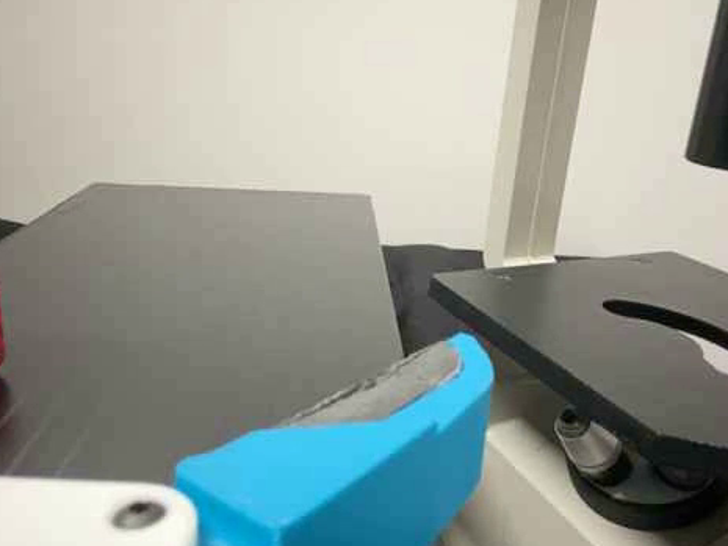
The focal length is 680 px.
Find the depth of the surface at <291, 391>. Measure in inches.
Roughly 11.2 inches from the viewpoint.
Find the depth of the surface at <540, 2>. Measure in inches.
Roughly 14.4 inches from the viewpoint.
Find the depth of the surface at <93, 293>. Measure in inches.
Roughly 14.8 inches from the viewpoint.
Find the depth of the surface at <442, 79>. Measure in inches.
Roughly 38.4 inches from the viewpoint.
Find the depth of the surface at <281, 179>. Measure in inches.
Roughly 39.9 inches from the viewpoint.
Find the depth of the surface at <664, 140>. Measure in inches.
Roughly 38.7 inches from the viewpoint.
